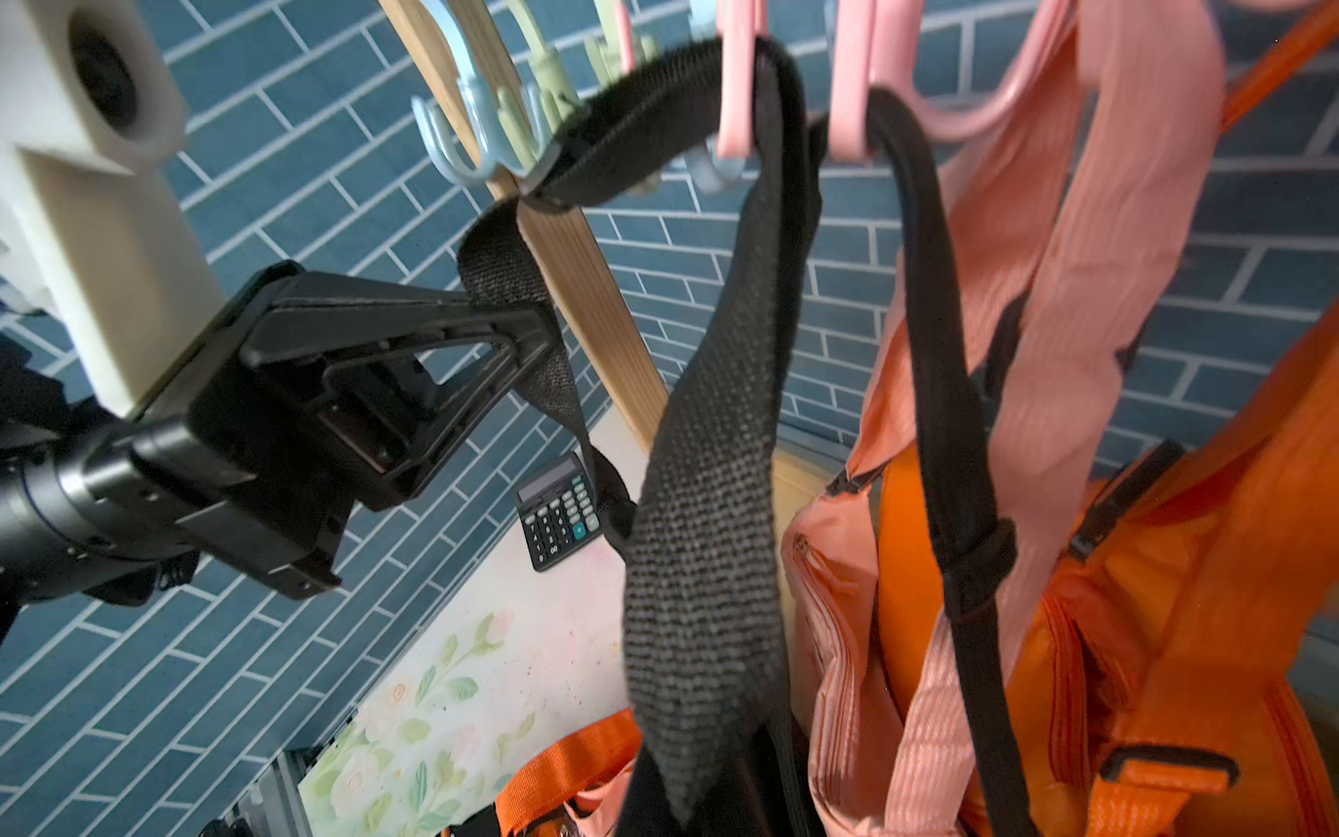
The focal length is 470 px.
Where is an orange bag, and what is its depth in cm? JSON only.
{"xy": [1160, 722], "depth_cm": 14.5}
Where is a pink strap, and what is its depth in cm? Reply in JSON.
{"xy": [1151, 54], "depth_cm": 9.4}
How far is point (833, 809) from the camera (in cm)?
26.4
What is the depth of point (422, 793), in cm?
54.1
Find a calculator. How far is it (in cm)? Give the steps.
Pixel: (555, 503)
Edge pixels: (544, 465), (569, 554)
Span in the image = sqrt((569 - 544)^2 + (554 - 465)^2) = 92 px
Physical span ≈ 14.0 cm
Distance = focal length * physical span / span in the image = 470 * 14.0 / 92 = 71.5 cm
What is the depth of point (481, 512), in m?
0.764
